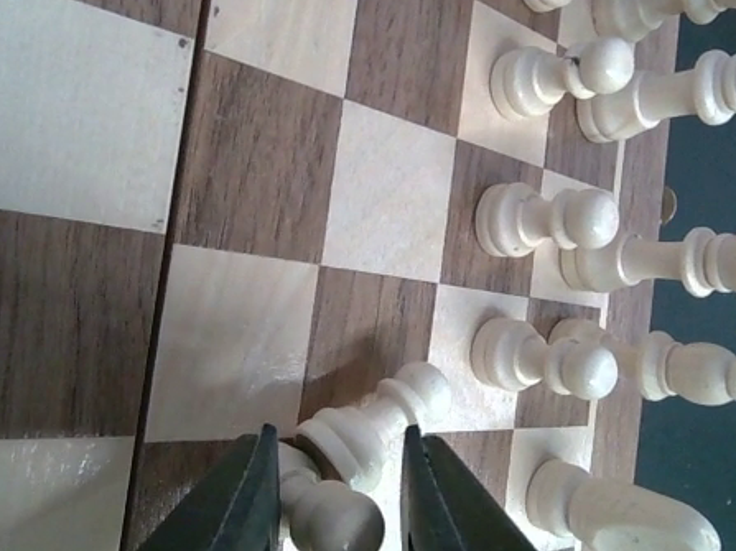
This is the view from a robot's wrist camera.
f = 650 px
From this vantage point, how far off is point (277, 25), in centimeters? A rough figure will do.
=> 11 centimetres
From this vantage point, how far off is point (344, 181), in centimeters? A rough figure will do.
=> 12 centimetres
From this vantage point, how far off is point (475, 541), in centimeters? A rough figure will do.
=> 6 centimetres
